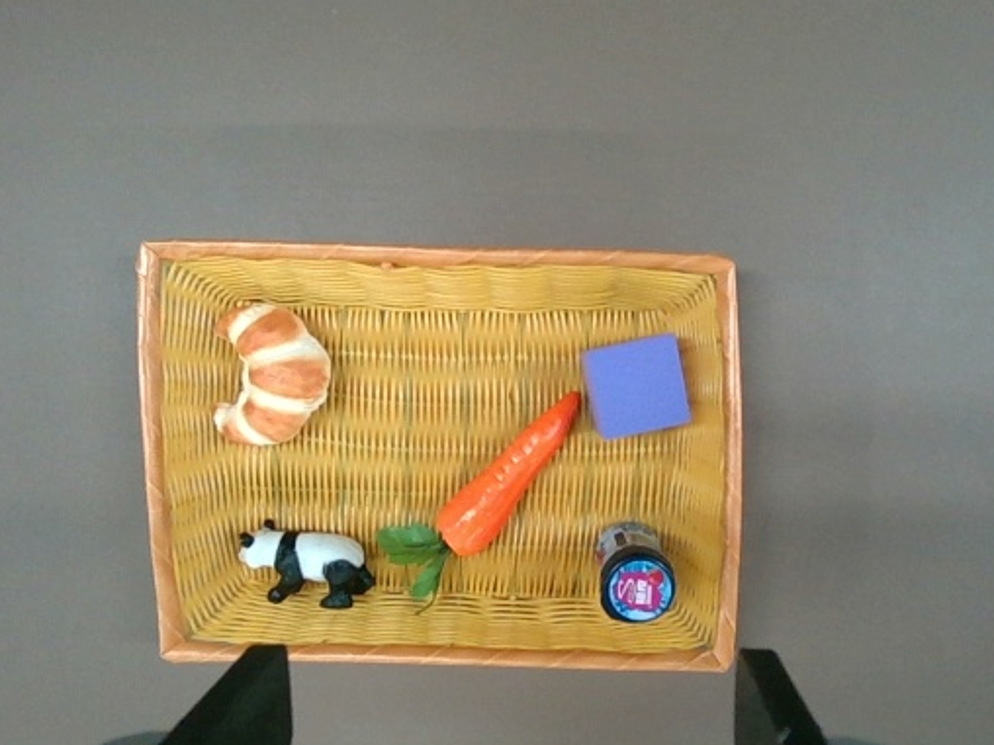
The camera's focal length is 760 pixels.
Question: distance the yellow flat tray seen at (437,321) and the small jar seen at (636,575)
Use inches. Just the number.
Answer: 9.1

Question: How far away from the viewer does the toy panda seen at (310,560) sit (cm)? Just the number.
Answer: 53.8

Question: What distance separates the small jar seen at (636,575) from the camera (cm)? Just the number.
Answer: 48.7

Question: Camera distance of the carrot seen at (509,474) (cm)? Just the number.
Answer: 53.6

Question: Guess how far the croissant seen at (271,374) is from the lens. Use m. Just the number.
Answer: 0.508

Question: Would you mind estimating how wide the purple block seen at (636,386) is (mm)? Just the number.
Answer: 66

